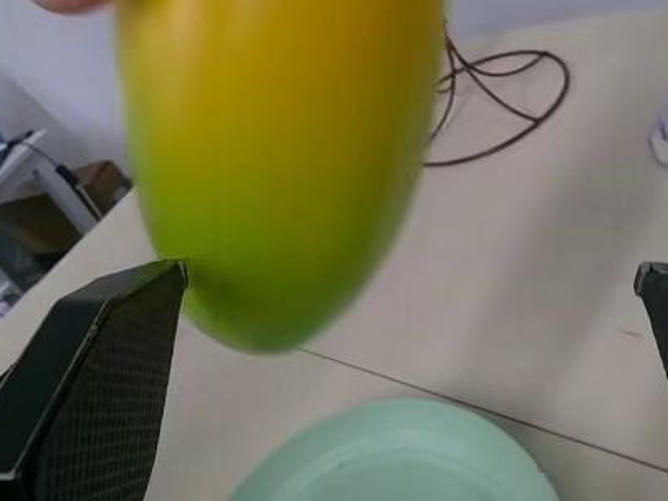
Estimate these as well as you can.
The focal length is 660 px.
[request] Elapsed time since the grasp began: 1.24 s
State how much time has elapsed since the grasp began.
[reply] 1.24 s have elapsed since the grasp began.
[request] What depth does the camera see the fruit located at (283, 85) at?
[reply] 0.076 m
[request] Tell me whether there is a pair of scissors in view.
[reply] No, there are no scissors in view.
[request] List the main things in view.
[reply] yellow-green fruit-like object, pale green round dish, dark cable, pale tabletop, black gripper fingers
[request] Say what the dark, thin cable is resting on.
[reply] the pale tabletop
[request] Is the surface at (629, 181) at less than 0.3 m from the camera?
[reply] No
